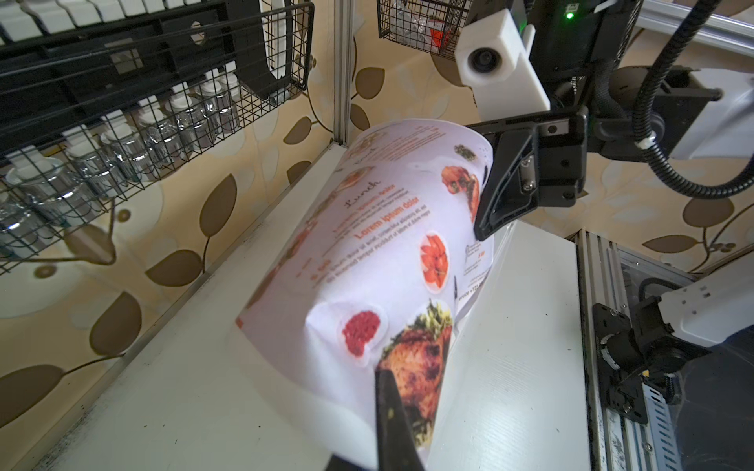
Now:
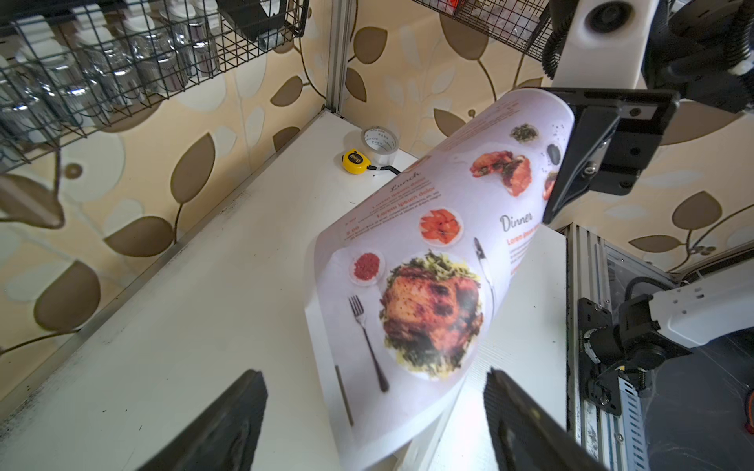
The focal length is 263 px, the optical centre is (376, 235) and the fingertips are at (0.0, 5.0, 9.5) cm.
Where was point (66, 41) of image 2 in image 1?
[135, 123]
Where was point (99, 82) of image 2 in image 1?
[153, 149]
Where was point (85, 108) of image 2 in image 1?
[143, 169]
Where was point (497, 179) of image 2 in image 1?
[465, 200]
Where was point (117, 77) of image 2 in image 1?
[166, 143]
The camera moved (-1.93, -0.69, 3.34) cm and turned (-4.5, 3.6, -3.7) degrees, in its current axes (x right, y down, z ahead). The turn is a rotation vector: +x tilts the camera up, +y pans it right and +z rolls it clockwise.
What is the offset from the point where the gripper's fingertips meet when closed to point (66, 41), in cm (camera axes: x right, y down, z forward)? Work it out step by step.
Match in image 1: (135, 123)
Lens distortion: small
With the camera's turn undone = (135, 123) rotated by (4.5, -3.6, 3.7) degrees = (101, 72)
Shift in x = 101 − 66 = 35 px
Pixels from centre = 101 − 376 = -275 px
Depth = (focal length × move right − pixels from centre × move ahead) ÷ shift = (263 × (-1.93) − (-275) × 3.34) ÷ 35 = (-507.59 − (-918.5)) ÷ 35 = 410.91 ÷ 35 = 11.7 cm
Right of the camera ≈ -13.8 cm
Down from the camera ≈ -8.1 cm
From the fingertips = (right, down, depth) − fingertips = (-13.8, -8.1, 11.7) − (0.0, 5.0, 9.5) = (-13.8, -13.1, 2.2) cm
Would closing now pinch that exact spot? no
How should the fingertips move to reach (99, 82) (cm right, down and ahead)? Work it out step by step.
Match in image 1: (153, 149)
Lens distortion: small
With the camera's turn undone = (153, 149) rotated by (4.5, -3.6, 3.7) degrees = (122, 103)
Shift in x = 122 − 99 = 23 px
Pixels from centre = 122 − 376 = -254 px
Depth = (focal length × move right − pixels from centre × move ahead) ÷ shift = (263 × (-1.93) − (-254) × 3.34) ÷ 23 = (-507.59 − (-848.36)) ÷ 23 = 340.77 ÷ 23 = 14.8 cm
Right of the camera ≈ -15.7 cm
Down from the camera ≈ -8.1 cm
From the fingertips = (right, down, depth) − fingertips = (-15.7, -8.1, 14.8) − (0.0, 5.0, 9.5) = (-15.7, -13.1, 5.3) cm
Would closing now pinch that exact spot? no
